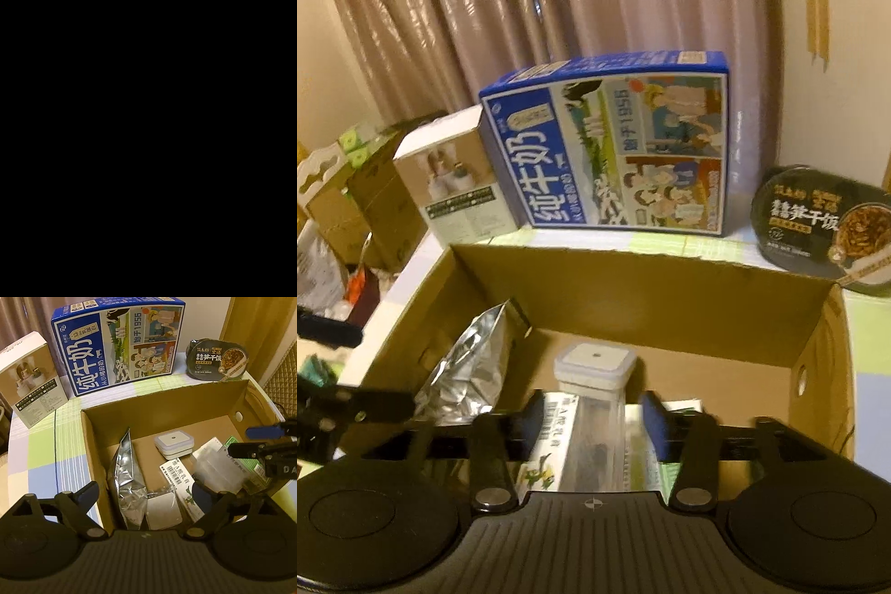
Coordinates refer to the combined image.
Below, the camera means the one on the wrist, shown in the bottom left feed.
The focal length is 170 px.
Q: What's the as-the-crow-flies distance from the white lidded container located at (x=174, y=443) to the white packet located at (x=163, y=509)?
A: Approximately 11.5 centimeters.
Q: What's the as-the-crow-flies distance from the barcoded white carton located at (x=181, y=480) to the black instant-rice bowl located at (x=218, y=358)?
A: Approximately 35.3 centimeters.
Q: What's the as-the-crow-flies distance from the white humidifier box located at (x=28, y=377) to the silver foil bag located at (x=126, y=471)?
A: Approximately 27.2 centimeters.
